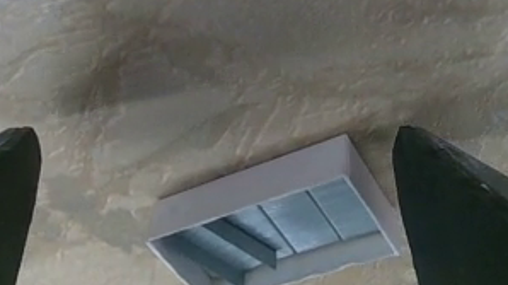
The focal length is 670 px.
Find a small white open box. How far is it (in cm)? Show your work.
Position in the image: (280, 219)
Edge pixels: (171, 266), (381, 191)
Span in pixels = √((381 - 171)² + (266 - 191)²) = 223 px
Actual span ≈ 5.5 cm
Distance from the camera = focal length × actual span / span in pixels = 670 × 5.5 / 223 = 16.5 cm
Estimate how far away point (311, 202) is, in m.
0.160
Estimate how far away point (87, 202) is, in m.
0.177
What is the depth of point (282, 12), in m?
0.137
